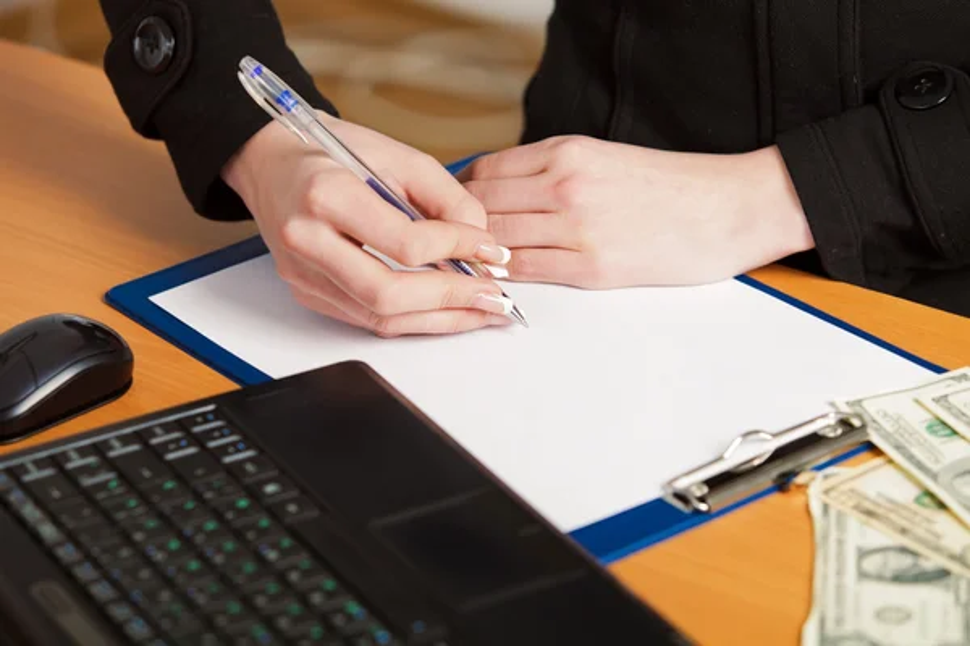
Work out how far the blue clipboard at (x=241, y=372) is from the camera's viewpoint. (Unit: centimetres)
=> 78.2 cm
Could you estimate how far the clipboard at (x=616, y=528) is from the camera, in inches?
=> 27.5 in
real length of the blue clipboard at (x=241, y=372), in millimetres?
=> 296 mm
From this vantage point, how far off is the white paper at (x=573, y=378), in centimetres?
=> 77.9 cm
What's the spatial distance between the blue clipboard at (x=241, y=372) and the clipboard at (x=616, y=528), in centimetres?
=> 16.9 cm
